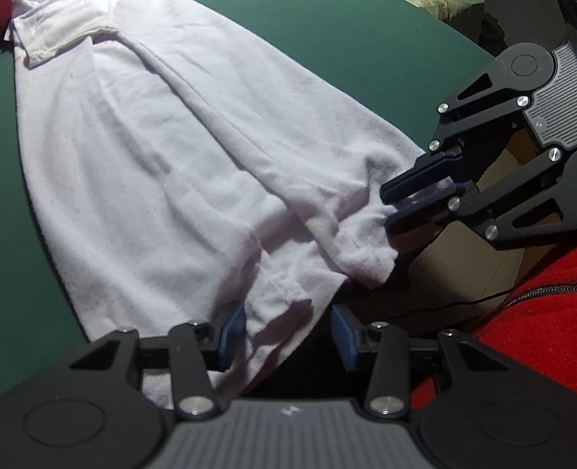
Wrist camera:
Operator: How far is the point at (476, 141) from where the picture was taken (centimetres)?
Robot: 16.7 centimetres.
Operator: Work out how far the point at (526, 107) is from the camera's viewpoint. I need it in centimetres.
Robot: 13.4 centimetres.
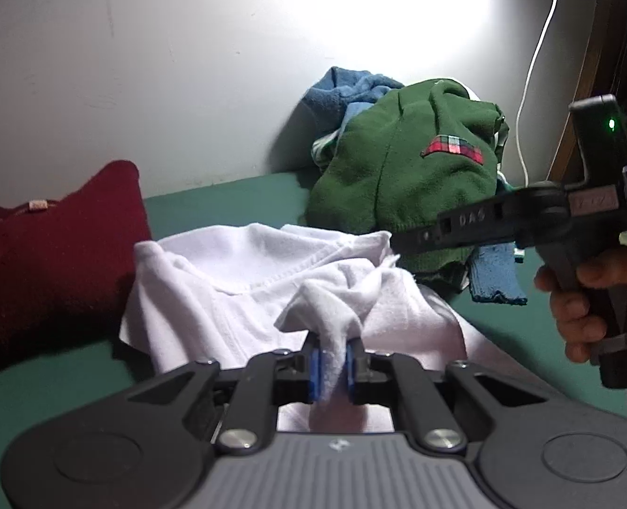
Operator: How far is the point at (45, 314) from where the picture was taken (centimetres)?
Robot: 19.8 centimetres.
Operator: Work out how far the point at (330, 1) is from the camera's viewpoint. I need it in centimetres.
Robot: 40.8 centimetres.
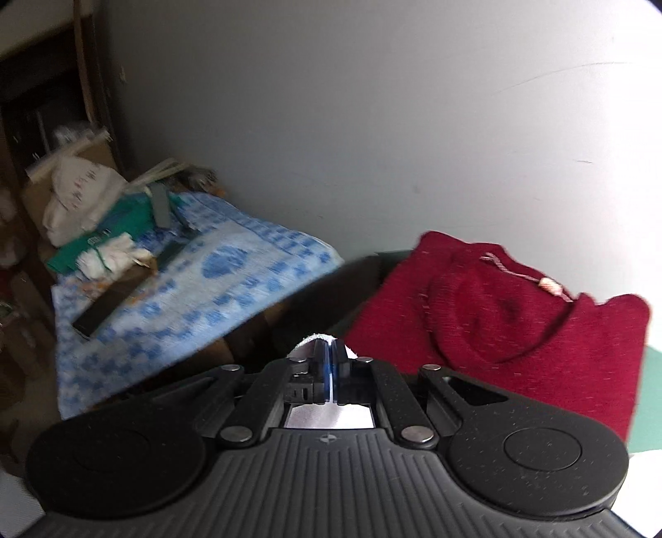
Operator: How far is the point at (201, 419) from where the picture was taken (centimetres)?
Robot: 6.1 centimetres.
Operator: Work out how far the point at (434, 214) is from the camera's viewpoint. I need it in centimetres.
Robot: 37.9 centimetres.
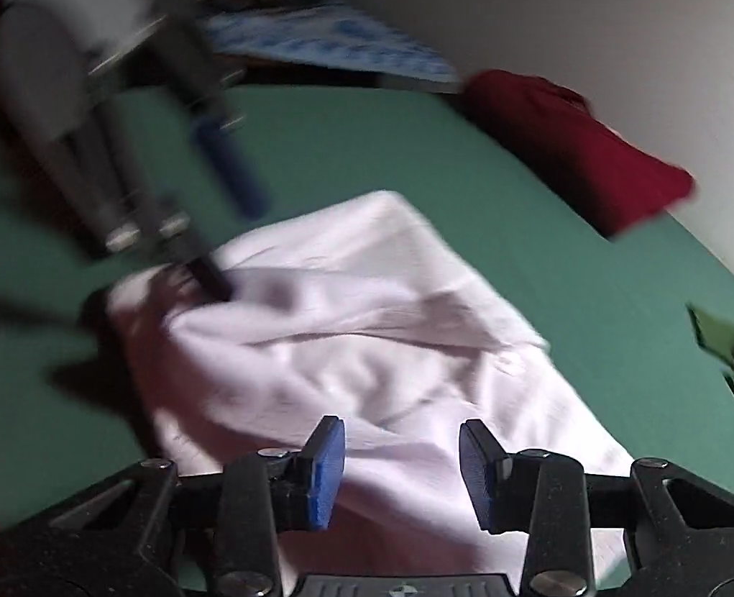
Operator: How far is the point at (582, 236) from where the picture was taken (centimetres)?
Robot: 49.2 centimetres.
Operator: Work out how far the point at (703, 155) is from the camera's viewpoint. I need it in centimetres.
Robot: 59.5 centimetres.
